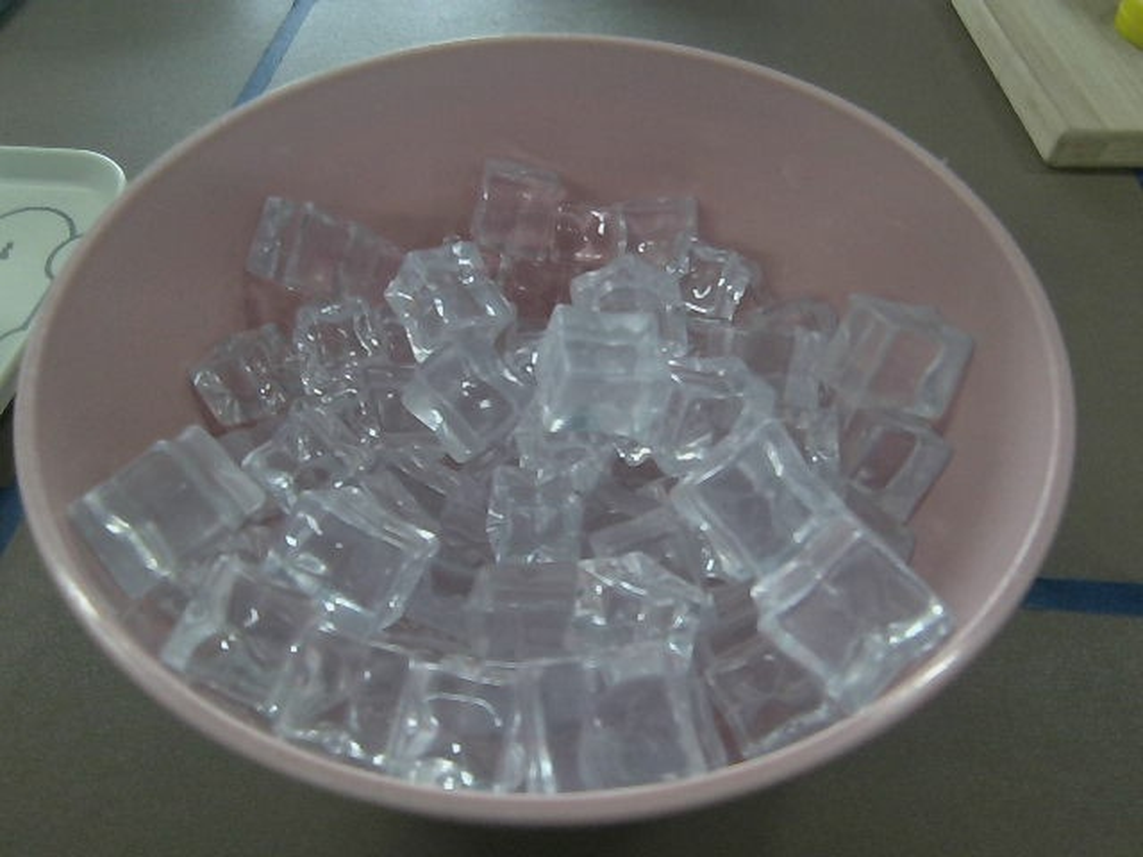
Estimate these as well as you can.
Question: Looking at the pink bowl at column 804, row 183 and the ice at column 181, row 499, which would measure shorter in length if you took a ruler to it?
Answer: The ice.

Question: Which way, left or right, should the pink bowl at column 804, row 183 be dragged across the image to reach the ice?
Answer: Left.

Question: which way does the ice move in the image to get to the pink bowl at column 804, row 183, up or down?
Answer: Up.

